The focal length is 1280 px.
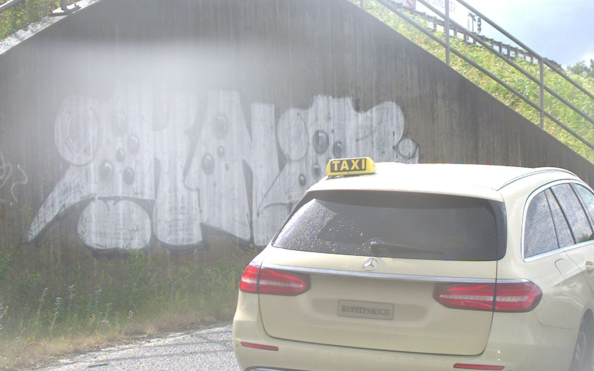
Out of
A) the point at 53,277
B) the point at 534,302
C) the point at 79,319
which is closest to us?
the point at 534,302

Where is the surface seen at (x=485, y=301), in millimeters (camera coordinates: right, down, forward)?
(907, 554, 6157)

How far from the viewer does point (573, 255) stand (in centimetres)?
685

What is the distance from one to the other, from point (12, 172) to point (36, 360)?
334 centimetres

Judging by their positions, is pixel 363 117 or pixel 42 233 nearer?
pixel 42 233

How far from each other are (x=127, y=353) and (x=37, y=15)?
4.92 meters

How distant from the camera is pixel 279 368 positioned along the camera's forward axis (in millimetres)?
6546

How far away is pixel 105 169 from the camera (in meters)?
13.3

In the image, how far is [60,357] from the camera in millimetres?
9340

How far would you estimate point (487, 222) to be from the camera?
6.39 m

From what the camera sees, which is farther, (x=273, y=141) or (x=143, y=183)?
(x=273, y=141)

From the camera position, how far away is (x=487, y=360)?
6.22m

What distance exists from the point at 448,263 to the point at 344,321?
2.03 ft

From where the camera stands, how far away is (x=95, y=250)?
12.7 metres

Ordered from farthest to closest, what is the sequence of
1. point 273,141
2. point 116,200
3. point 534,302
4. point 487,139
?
point 487,139, point 273,141, point 116,200, point 534,302

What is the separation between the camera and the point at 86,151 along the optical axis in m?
13.0

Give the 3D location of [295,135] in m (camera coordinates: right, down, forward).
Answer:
(-0.02, -0.62, 15.98)

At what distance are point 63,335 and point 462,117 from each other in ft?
30.5

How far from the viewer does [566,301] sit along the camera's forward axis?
21.5ft

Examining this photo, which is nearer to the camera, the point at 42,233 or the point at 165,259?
the point at 42,233

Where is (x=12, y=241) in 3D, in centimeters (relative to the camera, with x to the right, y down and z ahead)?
(-269, 52, 1205)

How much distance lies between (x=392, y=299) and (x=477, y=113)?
1258 centimetres

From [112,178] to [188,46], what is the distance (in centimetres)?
197
